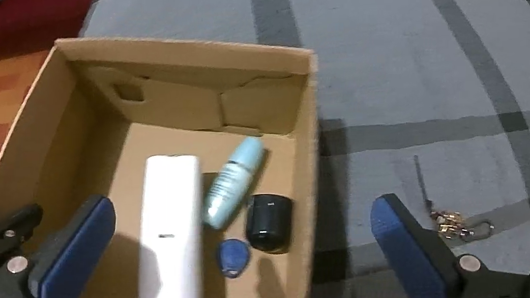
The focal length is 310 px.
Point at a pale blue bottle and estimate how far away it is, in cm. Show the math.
Pixel: (235, 177)
Endpoints: (218, 173), (247, 189)
Size in pixels = √((247 - 218)² + (189 - 173)²) = 33 px
True size ≈ 2.8 cm
Depth = focal length × true size / size in pixels = 310 × 2.8 / 33 = 26.3 cm
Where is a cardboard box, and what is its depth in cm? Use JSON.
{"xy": [105, 103], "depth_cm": 29.6}
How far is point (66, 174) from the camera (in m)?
0.25
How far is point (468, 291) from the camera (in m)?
0.05
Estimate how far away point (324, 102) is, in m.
0.32
